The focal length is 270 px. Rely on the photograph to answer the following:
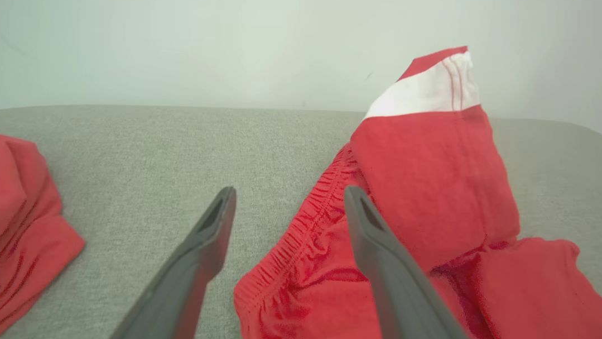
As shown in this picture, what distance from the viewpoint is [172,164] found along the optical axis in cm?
22.6

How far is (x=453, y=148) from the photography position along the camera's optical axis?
0.170 m

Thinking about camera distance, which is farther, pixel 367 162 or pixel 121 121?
pixel 121 121

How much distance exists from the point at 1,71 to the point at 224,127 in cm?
38.9

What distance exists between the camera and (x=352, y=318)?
0.468 ft

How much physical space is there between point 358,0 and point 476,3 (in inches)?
8.76

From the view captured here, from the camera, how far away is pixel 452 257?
164 millimetres

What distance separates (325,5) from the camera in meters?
0.417

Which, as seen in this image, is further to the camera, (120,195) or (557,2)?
(557,2)

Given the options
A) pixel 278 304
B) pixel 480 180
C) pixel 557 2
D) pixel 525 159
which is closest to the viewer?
pixel 278 304

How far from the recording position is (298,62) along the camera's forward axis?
1.530ft

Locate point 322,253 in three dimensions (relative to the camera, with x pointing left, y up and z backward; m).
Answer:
(-0.013, -0.052, -0.167)

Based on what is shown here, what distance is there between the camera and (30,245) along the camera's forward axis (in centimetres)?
13.7

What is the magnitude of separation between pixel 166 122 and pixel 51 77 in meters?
0.278

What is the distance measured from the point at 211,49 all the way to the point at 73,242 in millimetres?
354

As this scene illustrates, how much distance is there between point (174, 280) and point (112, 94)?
479mm

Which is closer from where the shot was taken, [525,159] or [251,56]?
[525,159]

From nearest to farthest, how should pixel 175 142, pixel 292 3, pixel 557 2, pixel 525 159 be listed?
pixel 175 142, pixel 525 159, pixel 292 3, pixel 557 2

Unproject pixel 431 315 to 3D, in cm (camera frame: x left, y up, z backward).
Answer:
(-2.9, -3.3, -6.1)

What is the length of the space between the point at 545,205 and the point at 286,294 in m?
0.284

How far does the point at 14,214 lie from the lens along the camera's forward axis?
130 millimetres

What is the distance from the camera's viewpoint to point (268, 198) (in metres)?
0.214

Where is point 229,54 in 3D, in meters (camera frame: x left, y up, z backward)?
(0.116, 0.186, -0.430)
